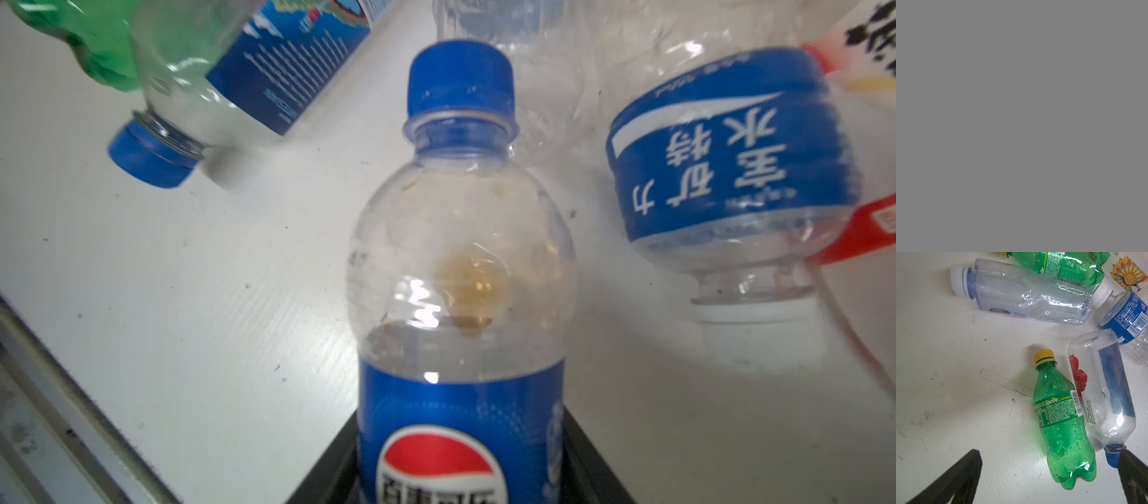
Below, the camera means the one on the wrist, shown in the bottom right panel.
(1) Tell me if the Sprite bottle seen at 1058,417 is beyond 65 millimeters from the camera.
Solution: Yes
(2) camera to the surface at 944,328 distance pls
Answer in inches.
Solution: 8.6 inches
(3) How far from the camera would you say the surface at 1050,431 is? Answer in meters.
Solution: 0.162 meters
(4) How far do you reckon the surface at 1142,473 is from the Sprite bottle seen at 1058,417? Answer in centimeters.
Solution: 9.9 centimeters
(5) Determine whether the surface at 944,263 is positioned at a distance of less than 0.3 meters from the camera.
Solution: Yes
